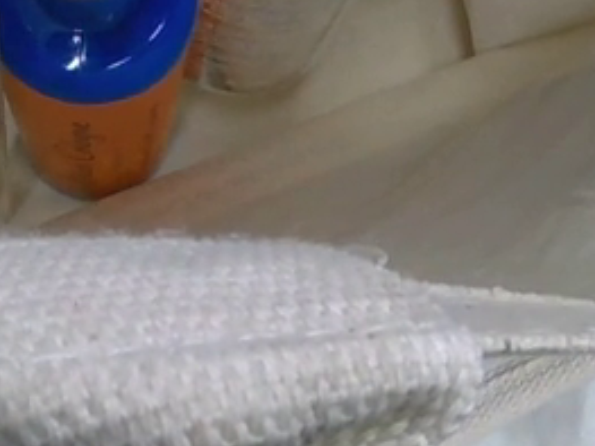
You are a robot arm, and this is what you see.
Operator: Which has the larger depth value, point (256, 121) or point (69, 161)?
Robot: I'd go with point (256, 121).
Operator: Which has the larger depth value, point (261, 37) or point (80, 440)?
Robot: I'd go with point (261, 37).
Operator: Which has the larger depth value, point (66, 59) or point (256, 333)?
Robot: I'd go with point (66, 59).
Operator: Depth to point (57, 318), please.
Robot: Roughly 7.3cm.
Operator: how far is point (80, 440) from point (69, 161) in real life
Robot: It comes to 22.9cm.
Operator: Work out how far point (256, 333) is from point (256, 121).
Robot: approx 30.0cm
